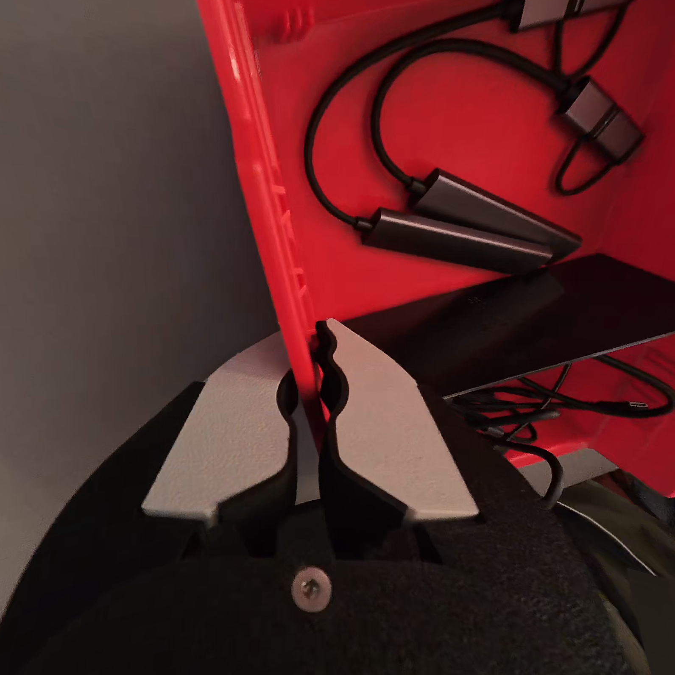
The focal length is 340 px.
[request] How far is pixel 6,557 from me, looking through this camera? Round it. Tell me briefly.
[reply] Pixel 6,557 has a depth from the camera of 26 centimetres.
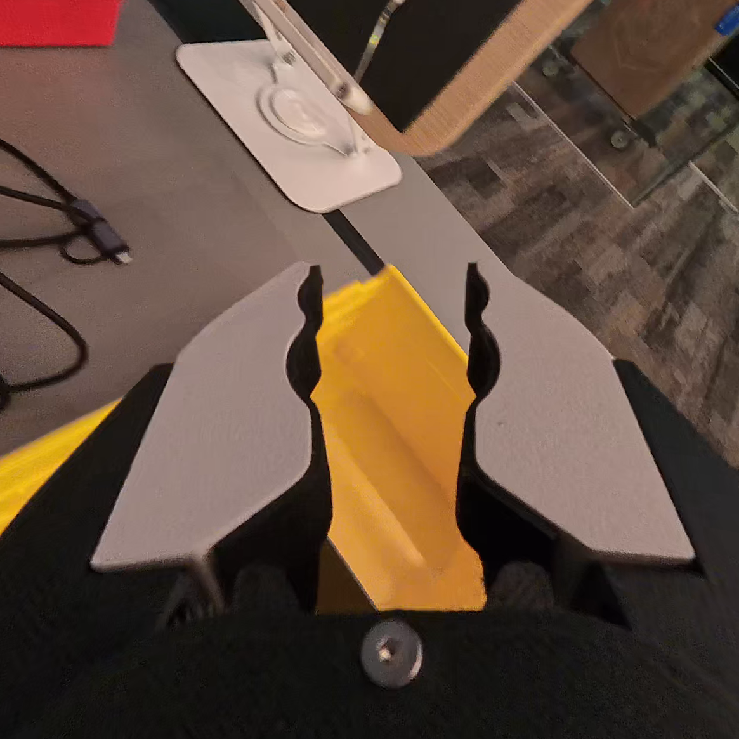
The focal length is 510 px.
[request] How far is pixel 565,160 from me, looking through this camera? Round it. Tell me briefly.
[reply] Pixel 565,160 has a depth from the camera of 238 centimetres.
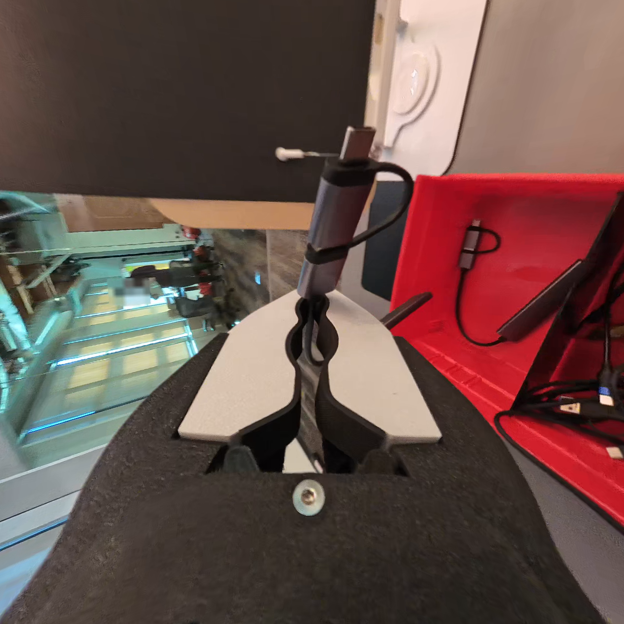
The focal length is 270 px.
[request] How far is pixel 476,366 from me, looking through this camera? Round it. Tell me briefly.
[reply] Pixel 476,366 has a depth from the camera of 32 centimetres.
